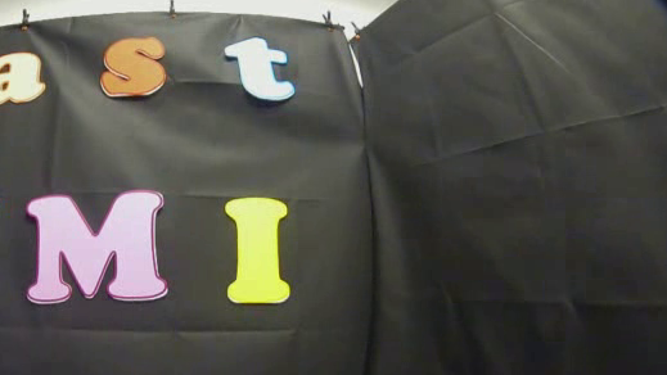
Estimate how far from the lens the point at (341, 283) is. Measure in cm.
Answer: roughly 114.4 centimetres
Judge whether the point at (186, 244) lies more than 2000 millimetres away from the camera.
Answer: no
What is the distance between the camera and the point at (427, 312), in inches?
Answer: roughly 41.1 inches
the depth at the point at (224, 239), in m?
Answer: roughly 1.051 metres
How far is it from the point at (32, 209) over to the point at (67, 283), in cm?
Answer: roughly 24.9 centimetres
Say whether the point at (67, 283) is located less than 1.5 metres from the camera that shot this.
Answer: yes
